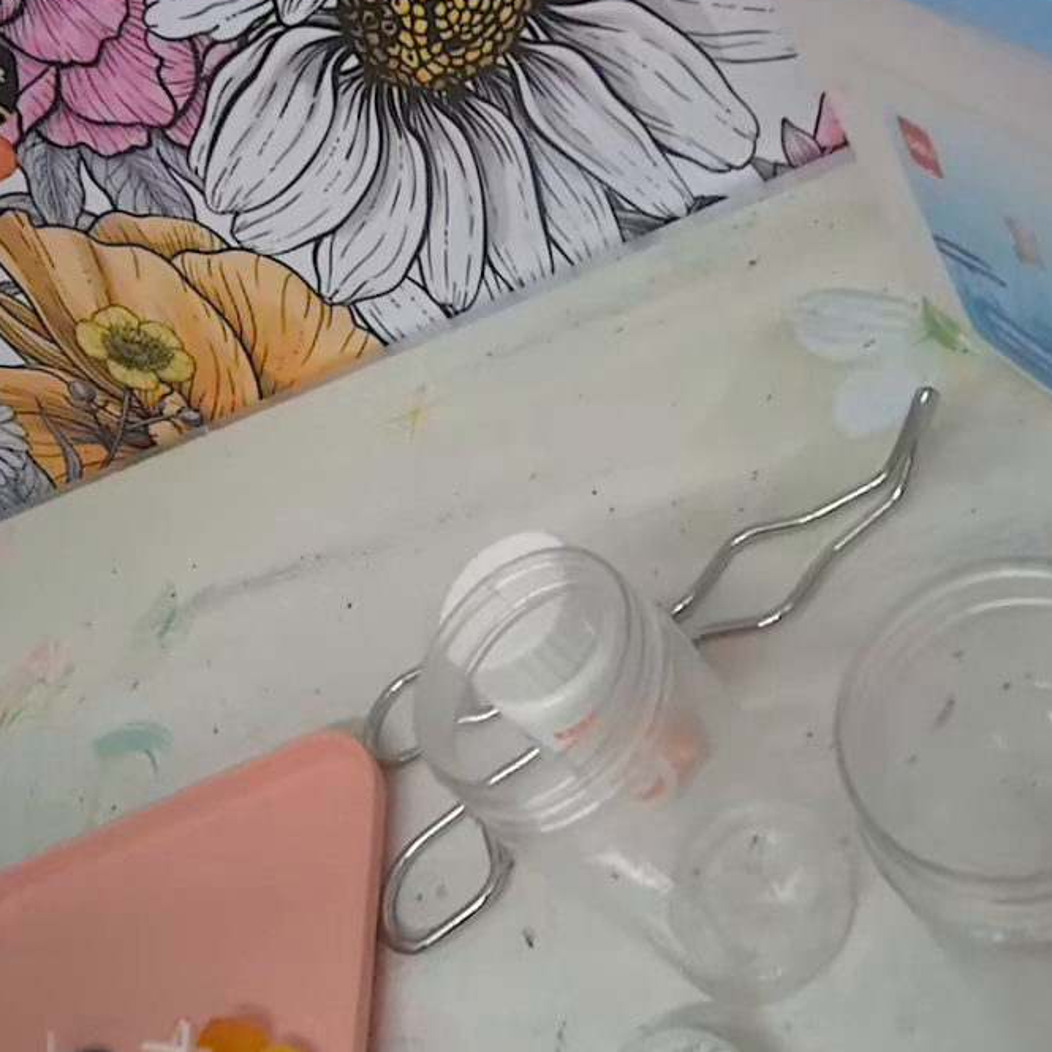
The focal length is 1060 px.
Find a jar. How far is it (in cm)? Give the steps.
Pixel: (579, 744)
Edges: (451, 597), (821, 967)
Apparent span = √((821 − 451)² + (967 − 597)²) = 523 px
Physical span ≈ 13.0 cm
Depth = focal length × physical span / apparent span = 1060 × 13.0 / 523 = 26.3 cm
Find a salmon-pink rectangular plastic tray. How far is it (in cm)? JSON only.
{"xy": [200, 915], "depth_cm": 37.4}
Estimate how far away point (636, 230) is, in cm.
55.5
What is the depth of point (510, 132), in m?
0.52
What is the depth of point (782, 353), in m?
0.42
